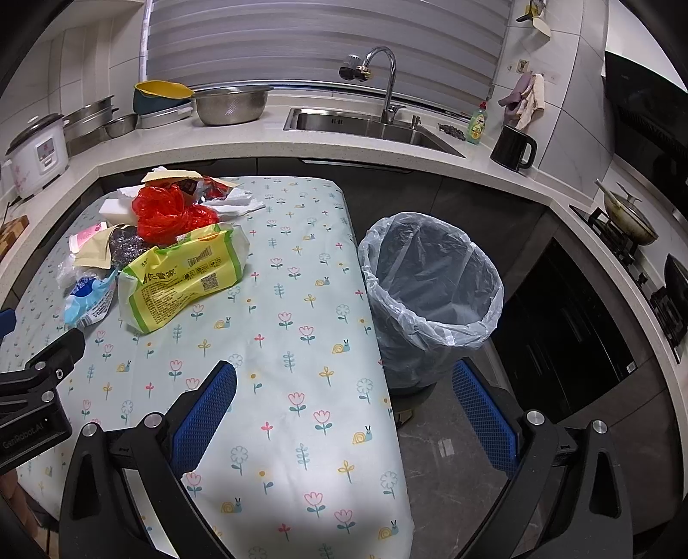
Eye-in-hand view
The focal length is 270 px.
what's the real distance the spot at (x=258, y=305) to the spot at (x=330, y=195)

Around 306 mm.

How far away from the viewer does the spot at (x=170, y=146) sit?

Around 501 mm.

Say the depth of the spot at (x=258, y=305).

Around 303 mm.

Report the depth value at the spot at (x=269, y=76).

Around 834 mm.

Could you figure out which of the spot at (x=330, y=195) and the spot at (x=523, y=320) is farther away?

The spot at (x=523, y=320).

Is the gap between the camera and the spot at (x=295, y=80) smaller than 400 mm? Write 1 for yes and 0 for no.

0

From where this photo was taken, how far away is the spot at (x=173, y=348)?

Around 246 mm.

